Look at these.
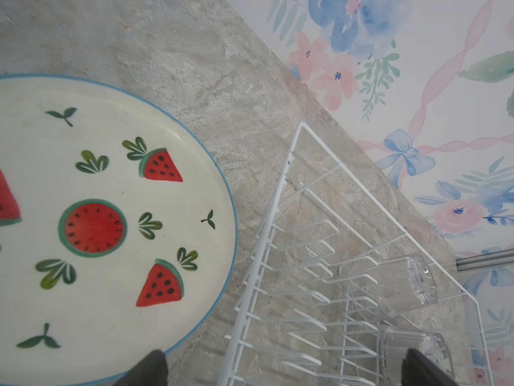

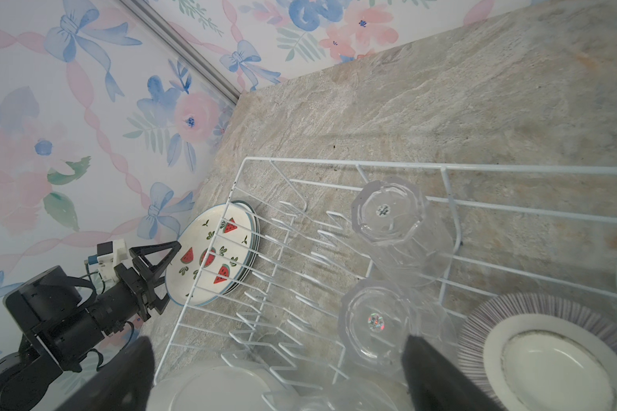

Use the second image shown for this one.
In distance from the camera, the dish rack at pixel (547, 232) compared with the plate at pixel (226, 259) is closer.
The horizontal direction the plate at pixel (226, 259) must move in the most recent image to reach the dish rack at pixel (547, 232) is right.
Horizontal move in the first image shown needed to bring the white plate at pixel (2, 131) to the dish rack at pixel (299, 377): right.
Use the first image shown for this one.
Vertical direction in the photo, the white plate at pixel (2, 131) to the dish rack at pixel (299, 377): down.
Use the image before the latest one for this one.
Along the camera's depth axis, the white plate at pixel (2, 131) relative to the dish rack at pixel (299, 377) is closer.
